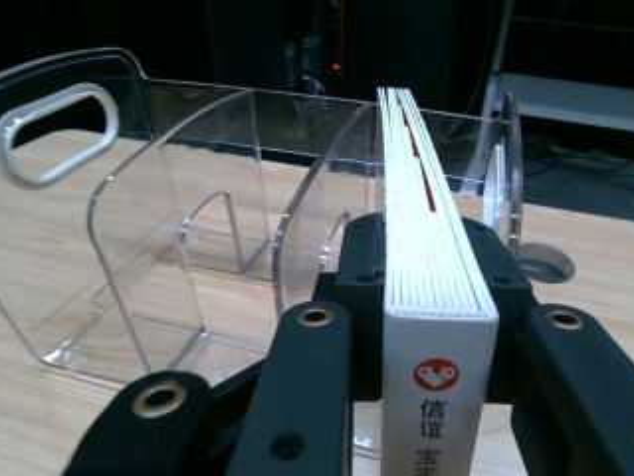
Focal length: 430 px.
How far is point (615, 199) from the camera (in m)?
1.653
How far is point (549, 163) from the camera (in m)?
1.868
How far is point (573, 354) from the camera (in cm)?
6.3
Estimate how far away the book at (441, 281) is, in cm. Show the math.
Real size ≈ 1.8 cm
Opposite edges: (386, 281), (485, 281)
Size in pixels = 485 - 386 = 99 px
Distance from the camera = focal length × real size / size in pixels = 430 × 1.8 / 99 = 7.8 cm
